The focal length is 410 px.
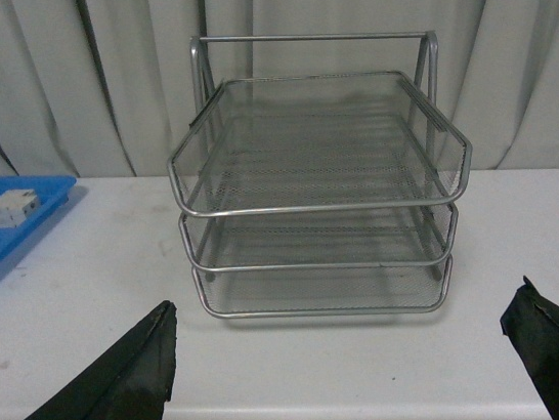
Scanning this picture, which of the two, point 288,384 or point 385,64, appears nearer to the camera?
point 288,384

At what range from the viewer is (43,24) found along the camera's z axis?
60.4 cm

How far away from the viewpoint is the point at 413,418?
34.8 centimetres

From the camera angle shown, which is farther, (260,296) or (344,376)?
(260,296)

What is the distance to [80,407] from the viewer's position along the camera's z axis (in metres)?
0.07

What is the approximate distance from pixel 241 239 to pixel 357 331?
21.4 cm

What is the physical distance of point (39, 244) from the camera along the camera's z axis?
596 mm

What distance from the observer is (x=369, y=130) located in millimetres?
678

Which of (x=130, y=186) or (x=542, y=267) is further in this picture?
(x=130, y=186)

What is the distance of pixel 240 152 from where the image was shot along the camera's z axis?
67.1 cm

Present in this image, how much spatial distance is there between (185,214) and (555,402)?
330mm

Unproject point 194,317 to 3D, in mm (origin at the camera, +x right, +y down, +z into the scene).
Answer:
(-95, 119, 457)

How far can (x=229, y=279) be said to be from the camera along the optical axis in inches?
19.72

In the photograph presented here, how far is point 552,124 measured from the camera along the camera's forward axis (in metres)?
0.65

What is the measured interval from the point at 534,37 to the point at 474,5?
0.346 feet

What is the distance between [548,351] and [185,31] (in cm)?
61.5

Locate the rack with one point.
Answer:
(319, 186)

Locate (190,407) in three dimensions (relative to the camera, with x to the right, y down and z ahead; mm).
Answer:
(-79, 176, 364)
